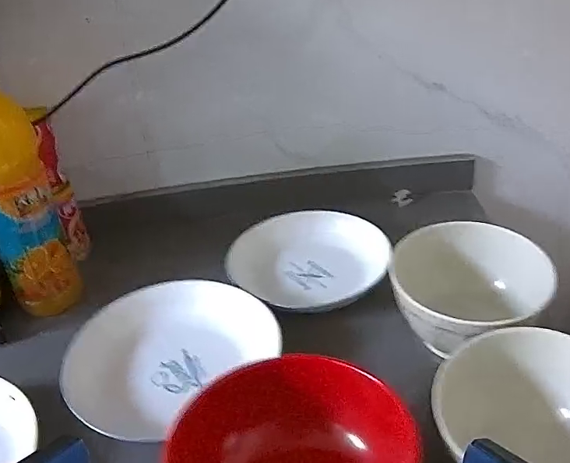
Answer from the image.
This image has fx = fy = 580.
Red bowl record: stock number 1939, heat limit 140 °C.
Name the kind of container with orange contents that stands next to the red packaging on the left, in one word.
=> Bottle
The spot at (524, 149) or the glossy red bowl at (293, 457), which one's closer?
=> glossy red bowl at (293, 457)
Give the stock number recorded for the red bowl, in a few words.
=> Stock number 1939
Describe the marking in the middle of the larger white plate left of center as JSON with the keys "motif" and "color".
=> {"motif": "leafy plant design", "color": "blue-grey"}
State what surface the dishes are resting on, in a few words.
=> A dark grey countertop
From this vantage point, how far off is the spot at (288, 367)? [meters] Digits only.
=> 0.425
